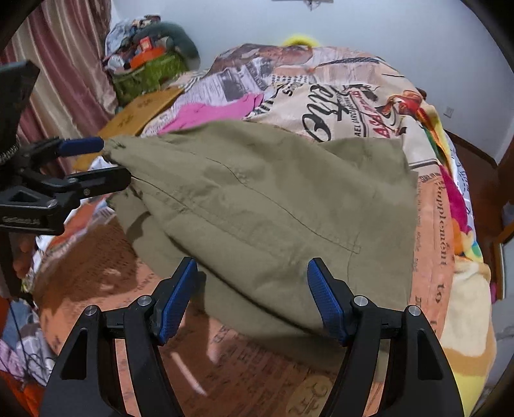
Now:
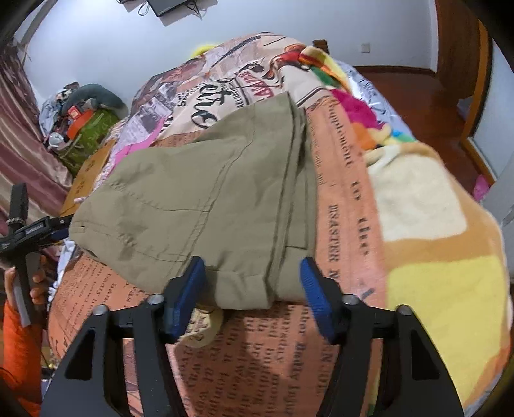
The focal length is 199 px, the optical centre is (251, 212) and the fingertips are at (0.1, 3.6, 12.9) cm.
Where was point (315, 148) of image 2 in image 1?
[418, 227]
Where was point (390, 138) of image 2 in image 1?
[470, 248]
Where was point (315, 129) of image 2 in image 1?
[422, 205]
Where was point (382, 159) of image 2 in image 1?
[465, 273]
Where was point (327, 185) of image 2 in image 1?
[419, 274]
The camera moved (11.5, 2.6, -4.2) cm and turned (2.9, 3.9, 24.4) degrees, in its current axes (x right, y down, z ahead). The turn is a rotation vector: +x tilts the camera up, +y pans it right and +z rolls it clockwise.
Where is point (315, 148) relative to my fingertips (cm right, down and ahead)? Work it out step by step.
Match in image 1: (418, 227)
Lens distortion: too large to triangulate
Estimated depth ≈ 25.6 cm
Right of the camera ≈ 8.9 cm
Down from the camera ≈ -8.9 cm
Offset = (right, down, depth) − fingertips = (8.9, -8.9, 25.6) − (0.1, 3.6, 12.9) = (8.8, -12.5, 12.7) cm
Between the fingers? no
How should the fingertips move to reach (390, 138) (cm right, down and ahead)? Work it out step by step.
Match in image 1: (470, 248)
Lens distortion: too large to triangulate
Estimated depth ≈ 20.7 cm
Right of the camera ≈ 19.0 cm
Down from the camera ≈ -10.1 cm
Offset = (right, down, depth) − fingertips = (19.0, -10.1, 20.7) − (0.1, 3.6, 12.9) = (18.9, -13.7, 7.8) cm
Between the fingers? no
